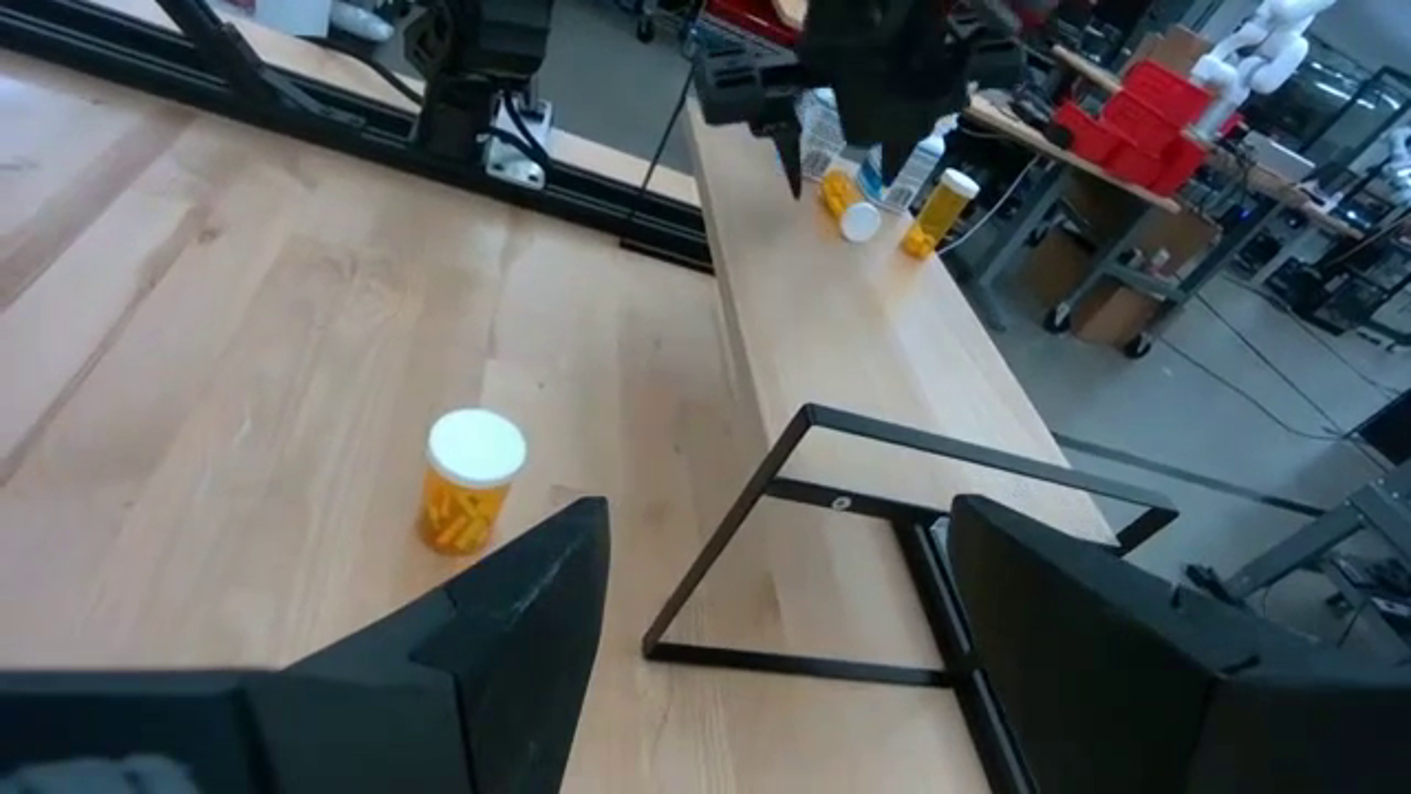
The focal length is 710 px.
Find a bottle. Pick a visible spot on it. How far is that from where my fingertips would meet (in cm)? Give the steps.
Where the fingertips would meet: at (777, 522), depth ≈ 10.9 cm
Bottle: at (957, 188), depth ≈ 47.9 cm
Forward = object depth − fingertip depth = 47.9 − 10.9 = 37.0 cm
Right of the fingertips ≈ 15.8 cm
Down from the fingertips ≈ -16.2 cm
Total distance = √(forward² + right² + down²) = √(37.0² + 15.8² + (-16.2)²) = 43.4 cm
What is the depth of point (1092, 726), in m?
0.072
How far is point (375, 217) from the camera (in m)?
0.534
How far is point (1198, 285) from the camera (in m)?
3.418
